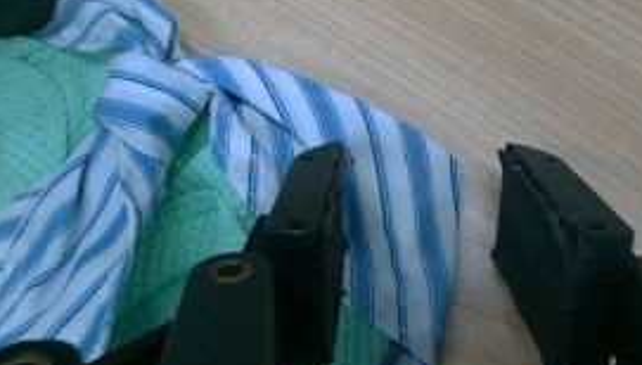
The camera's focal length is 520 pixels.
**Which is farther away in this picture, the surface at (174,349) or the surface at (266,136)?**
The surface at (266,136)

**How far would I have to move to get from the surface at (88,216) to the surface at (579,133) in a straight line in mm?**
104mm

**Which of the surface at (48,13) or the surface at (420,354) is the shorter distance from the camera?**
The surface at (420,354)

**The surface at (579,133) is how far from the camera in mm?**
105mm

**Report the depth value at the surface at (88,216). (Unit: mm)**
111mm

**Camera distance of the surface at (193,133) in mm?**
118mm

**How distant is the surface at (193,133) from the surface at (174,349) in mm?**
68mm

